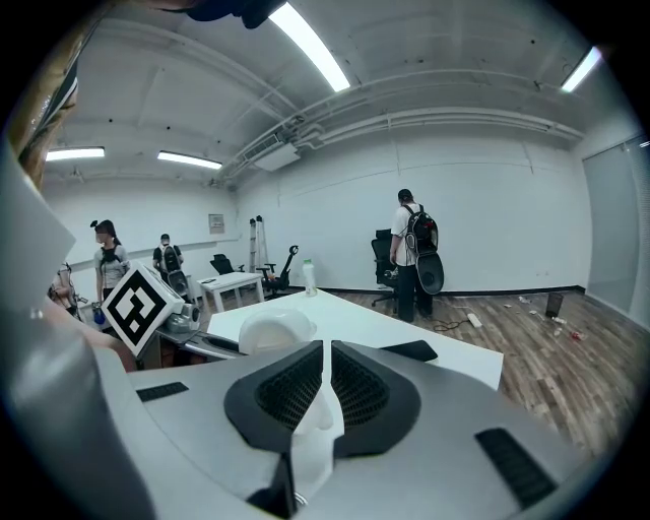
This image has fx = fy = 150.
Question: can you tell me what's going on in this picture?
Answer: a fisheye view from a gripper shows a mostly bare white room with a white table, some office chairs and a few people standing around, some wearing backpacks.

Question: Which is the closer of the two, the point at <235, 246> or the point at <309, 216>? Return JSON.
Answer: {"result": "point at <309, 216>"}

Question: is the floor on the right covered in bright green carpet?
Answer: no, it's wood-look flooring

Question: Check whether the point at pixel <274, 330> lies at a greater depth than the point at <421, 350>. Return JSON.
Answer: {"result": false}

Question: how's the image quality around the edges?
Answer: the corners are black and the view is curved, like it came through a fisheye lens.

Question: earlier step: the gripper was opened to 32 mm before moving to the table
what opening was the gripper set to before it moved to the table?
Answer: it was opened to 32 mm.

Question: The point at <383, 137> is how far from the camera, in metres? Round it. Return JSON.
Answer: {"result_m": 2.1}

